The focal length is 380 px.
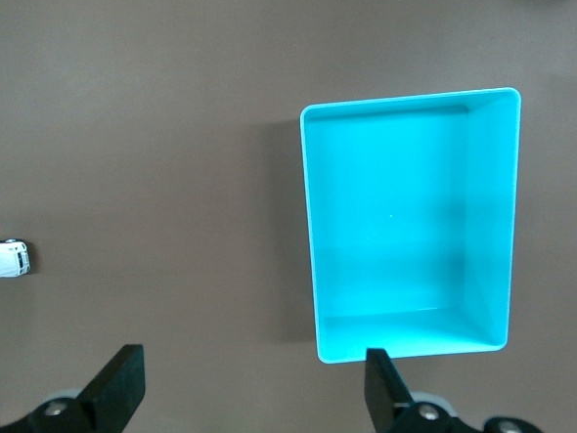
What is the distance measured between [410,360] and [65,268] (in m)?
0.550

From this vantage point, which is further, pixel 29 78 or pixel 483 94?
pixel 29 78

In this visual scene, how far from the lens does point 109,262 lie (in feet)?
1.829

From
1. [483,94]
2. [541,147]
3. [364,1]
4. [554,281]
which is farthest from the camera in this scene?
[554,281]

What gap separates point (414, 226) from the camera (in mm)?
547

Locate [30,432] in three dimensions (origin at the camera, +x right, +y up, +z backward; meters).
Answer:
(-0.067, -0.056, -0.096)

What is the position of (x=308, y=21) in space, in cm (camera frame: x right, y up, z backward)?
(2.6, 25.1, -48.3)

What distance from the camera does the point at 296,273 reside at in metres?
0.562

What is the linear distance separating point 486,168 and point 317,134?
0.727ft

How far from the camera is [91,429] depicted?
0.103 meters

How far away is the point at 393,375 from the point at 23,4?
1.994 feet

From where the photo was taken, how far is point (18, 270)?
1.740 feet

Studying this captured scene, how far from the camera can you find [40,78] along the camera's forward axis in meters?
0.497

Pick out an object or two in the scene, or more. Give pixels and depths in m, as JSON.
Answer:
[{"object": "empty bin", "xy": [409, 236], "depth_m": 0.551}]

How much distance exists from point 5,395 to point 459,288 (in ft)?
2.445

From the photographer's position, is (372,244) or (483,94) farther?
(372,244)

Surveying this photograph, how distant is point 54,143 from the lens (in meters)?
0.517

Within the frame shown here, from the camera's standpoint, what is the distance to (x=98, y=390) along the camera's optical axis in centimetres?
11.5
